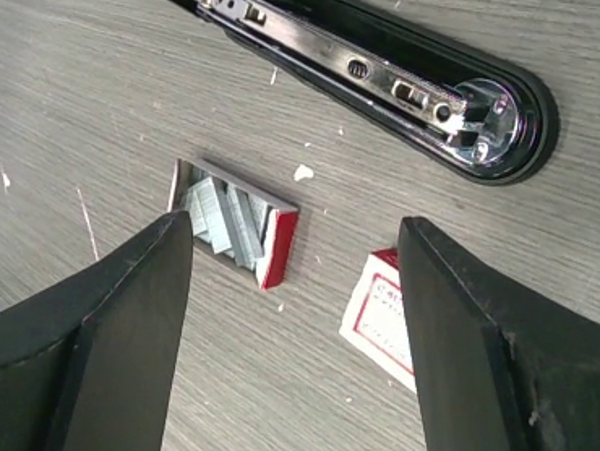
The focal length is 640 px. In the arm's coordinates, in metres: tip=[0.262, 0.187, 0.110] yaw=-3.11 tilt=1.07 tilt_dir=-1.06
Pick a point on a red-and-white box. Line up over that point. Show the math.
Red-and-white box: pixel (373, 315)
Going straight down, the gripper lands at: (476, 206)
Error right in the image: about -0.035 m
Error up in the image: about -0.042 m
Image right, in the arm's axes = (cos(yaw), sin(yaw)) = (cos(-3.11), sin(-3.11)) = (-1.000, -0.032)
Image up, in the arm's axes = (-sin(yaw), cos(yaw)) = (0.032, -1.000)
Move = error right * image right + error up * image up = -0.035 * (-1.000, -0.032) + (-0.042) * (0.032, -1.000) = (0.034, 0.043) m
Target = tip + move = (0.262, 0.187) + (0.034, 0.043) = (0.296, 0.230) m
Length of the move = sqrt(0.034^2 + 0.043^2) = 0.055 m
Lined up to begin with (within 0.02 m)? 0.055 >= 0.02, so no
